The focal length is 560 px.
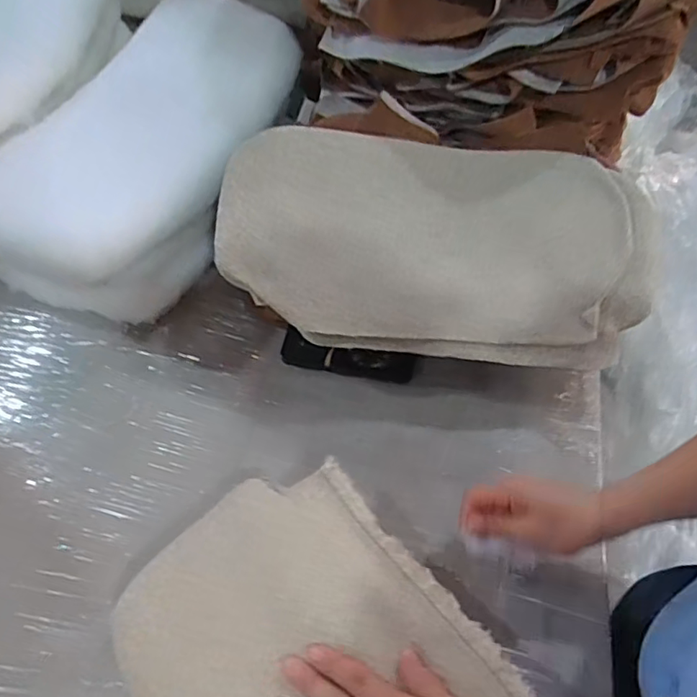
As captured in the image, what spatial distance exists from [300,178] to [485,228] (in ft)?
0.729

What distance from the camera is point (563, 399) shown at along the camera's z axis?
0.662 metres

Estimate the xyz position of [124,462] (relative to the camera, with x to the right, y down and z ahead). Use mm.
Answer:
(-253, 131, 648)

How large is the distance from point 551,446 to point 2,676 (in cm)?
60.9

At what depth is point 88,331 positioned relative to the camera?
735 mm

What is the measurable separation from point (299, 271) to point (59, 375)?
334 mm

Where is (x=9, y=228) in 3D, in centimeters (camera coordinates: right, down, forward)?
(-37.0, -13.0, 64.3)

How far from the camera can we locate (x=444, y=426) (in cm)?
64.9

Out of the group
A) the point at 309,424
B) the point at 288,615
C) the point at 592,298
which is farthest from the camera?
the point at 309,424

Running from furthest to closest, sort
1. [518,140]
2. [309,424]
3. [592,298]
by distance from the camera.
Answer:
[518,140] > [309,424] > [592,298]

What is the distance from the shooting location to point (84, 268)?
26.36 inches

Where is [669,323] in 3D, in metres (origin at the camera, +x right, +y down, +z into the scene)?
(0.433, -0.033, 0.728)

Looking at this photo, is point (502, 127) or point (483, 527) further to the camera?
point (502, 127)

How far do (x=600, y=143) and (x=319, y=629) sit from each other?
27.42 inches

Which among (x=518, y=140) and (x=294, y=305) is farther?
(x=518, y=140)

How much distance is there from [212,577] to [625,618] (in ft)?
1.484

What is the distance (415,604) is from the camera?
0.497 m

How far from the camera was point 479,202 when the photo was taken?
664 mm

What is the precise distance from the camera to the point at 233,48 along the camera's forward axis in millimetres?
722

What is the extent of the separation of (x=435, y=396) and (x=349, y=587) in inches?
9.88

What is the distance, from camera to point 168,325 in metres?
0.732

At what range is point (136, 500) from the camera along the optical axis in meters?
0.626
